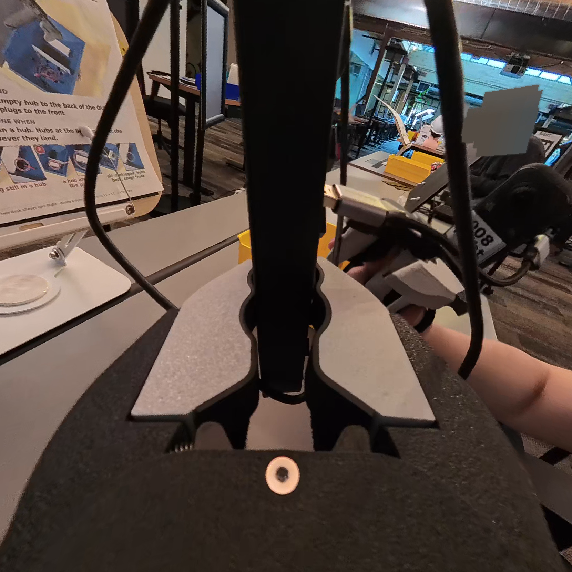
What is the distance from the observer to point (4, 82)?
0.796 ft

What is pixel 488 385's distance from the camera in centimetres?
33.5

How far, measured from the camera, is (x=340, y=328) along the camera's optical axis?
0.286 ft

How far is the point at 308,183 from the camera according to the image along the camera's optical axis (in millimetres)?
71

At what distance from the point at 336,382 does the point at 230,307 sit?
44 mm

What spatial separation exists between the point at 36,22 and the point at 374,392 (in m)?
0.41

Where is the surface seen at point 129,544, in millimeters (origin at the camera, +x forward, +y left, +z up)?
(42, 23, -39)

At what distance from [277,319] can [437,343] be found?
277mm

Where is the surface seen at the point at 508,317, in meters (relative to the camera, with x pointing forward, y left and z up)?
(2.154, -1.731, -0.241)

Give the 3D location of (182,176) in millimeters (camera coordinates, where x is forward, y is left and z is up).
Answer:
(2811, 1044, 1119)

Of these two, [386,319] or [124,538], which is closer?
[124,538]

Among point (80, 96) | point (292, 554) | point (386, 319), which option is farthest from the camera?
point (80, 96)

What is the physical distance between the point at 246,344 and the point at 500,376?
0.38 meters

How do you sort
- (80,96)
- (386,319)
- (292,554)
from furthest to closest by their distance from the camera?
(80,96)
(386,319)
(292,554)

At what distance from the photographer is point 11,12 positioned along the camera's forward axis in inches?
9.41

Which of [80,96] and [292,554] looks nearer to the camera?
[292,554]

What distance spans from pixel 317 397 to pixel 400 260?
138 mm

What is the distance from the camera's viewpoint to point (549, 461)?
0.77 metres

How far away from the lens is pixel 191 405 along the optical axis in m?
0.07

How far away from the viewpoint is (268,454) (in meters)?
0.05

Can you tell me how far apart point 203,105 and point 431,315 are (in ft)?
2.93

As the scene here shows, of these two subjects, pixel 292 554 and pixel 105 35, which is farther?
pixel 105 35

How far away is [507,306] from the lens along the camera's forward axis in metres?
2.27
